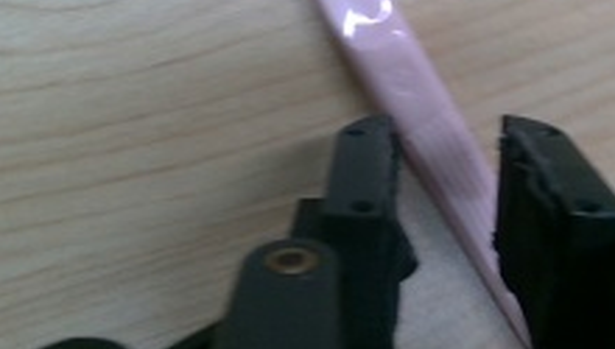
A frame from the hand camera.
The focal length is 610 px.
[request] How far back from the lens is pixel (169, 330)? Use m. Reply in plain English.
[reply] The estimated depth of pixel (169, 330) from the camera is 0.118m.
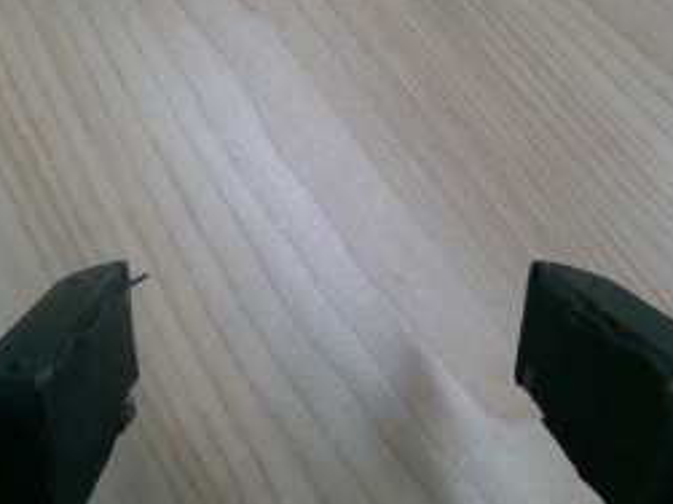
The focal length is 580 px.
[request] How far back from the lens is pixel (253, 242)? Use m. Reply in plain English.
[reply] The estimated depth of pixel (253, 242) from the camera is 0.149m.
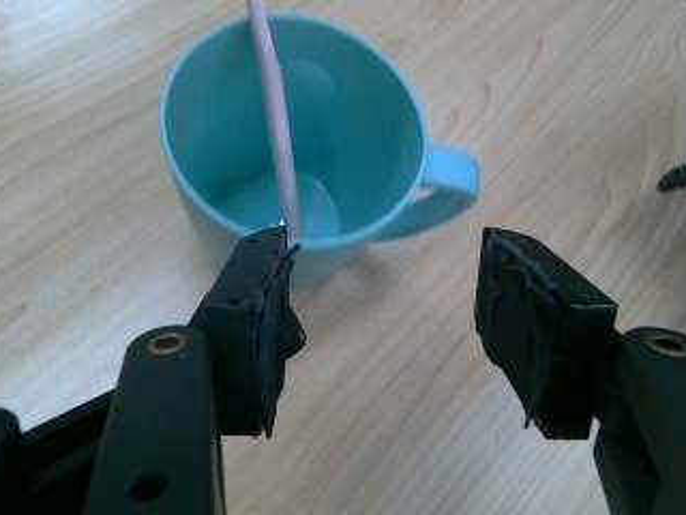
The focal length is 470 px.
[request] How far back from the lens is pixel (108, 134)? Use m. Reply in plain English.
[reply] The estimated depth of pixel (108, 134) from the camera is 0.239m.
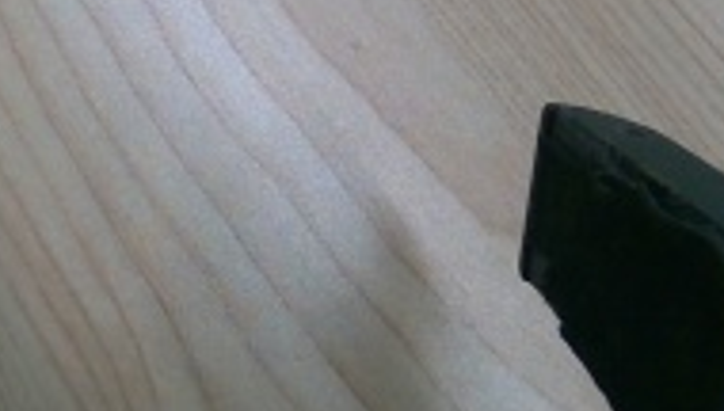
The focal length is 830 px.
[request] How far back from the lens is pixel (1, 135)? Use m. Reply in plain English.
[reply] The estimated depth of pixel (1, 135) from the camera is 0.134m.
